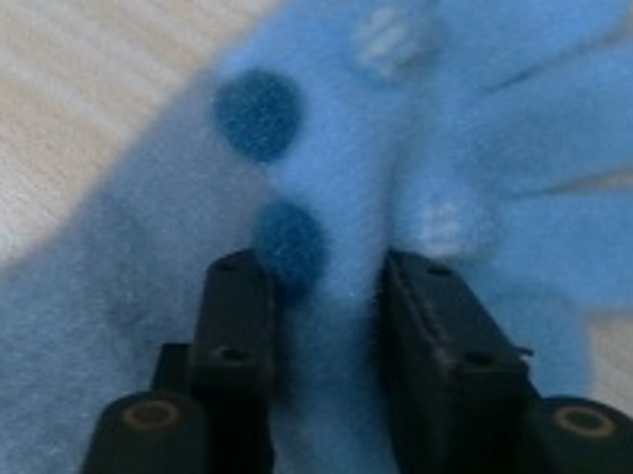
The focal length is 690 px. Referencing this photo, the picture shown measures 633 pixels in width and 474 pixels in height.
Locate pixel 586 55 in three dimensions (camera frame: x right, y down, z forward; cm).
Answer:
(4.3, -2.9, 11.6)

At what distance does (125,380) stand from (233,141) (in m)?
0.035

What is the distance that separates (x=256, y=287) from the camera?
8.3cm

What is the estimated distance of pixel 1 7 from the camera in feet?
0.359

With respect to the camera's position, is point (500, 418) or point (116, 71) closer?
point (500, 418)

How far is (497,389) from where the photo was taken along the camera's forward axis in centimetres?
6.8

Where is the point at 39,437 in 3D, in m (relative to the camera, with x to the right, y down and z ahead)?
(-0.038, 0.028, 0.091)

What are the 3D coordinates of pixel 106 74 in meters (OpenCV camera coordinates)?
(-0.034, -0.026, 0.111)

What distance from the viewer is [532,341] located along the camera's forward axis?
0.316ft

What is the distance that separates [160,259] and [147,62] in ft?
0.124

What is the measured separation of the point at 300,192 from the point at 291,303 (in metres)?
0.014

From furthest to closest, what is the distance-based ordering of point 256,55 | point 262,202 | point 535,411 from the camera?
point 256,55 → point 262,202 → point 535,411

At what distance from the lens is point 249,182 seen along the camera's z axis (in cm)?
8.9

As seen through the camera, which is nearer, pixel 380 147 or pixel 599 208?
pixel 380 147

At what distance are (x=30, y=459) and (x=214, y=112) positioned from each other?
59 millimetres

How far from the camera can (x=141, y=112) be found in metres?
0.111

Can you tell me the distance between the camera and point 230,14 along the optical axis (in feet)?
0.367

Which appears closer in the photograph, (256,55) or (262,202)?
(262,202)

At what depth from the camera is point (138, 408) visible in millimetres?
65

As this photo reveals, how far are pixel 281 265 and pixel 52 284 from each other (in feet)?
0.126

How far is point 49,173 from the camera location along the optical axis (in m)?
0.110

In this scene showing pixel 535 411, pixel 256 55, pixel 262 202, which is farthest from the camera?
pixel 256 55
